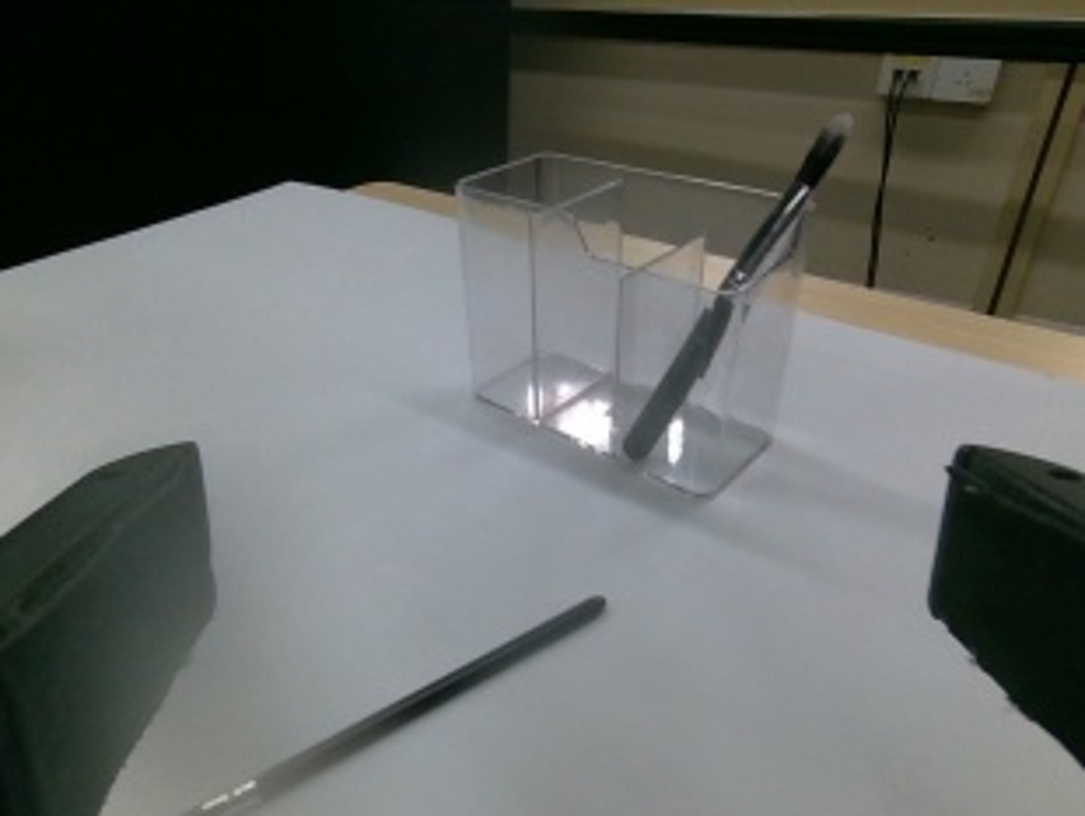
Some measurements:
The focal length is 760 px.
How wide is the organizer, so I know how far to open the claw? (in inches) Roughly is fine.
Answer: 5 inches
